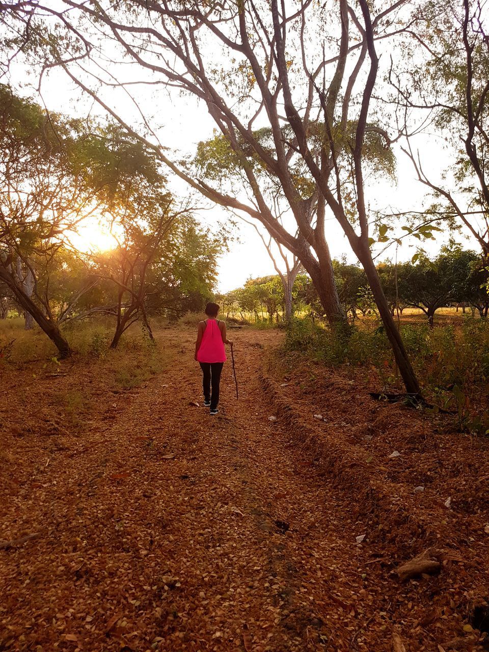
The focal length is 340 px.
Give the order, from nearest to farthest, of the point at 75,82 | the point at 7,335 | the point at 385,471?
1. the point at 385,471
2. the point at 75,82
3. the point at 7,335

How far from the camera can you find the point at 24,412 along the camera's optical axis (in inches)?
235

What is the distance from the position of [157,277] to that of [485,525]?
72.5 ft

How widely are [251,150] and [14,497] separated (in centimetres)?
1046

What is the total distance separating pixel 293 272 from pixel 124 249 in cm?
1091

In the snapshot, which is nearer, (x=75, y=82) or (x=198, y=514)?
(x=198, y=514)

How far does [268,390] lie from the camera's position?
7.91 meters

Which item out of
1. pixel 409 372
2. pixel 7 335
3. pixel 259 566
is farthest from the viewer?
pixel 7 335

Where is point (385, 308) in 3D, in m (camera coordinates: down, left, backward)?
(-0.29, -2.30, -5.58)

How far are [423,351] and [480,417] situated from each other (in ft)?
9.99

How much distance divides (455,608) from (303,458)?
2.58 metres

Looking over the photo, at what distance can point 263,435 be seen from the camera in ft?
18.4

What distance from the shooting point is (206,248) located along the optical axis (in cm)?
1856

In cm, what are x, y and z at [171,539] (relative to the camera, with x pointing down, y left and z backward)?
(187, 64, -300)

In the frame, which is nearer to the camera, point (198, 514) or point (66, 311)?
point (198, 514)

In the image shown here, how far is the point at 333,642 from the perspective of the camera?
6.84 feet

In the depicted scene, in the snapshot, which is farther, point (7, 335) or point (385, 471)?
point (7, 335)

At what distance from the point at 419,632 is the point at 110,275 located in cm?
1220

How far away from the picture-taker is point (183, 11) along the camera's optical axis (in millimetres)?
7715

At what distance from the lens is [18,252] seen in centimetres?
907

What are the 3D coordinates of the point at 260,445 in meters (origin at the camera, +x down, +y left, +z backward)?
(1.82, -0.24, -5.19)

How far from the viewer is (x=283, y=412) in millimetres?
6363

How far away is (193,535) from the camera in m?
3.07
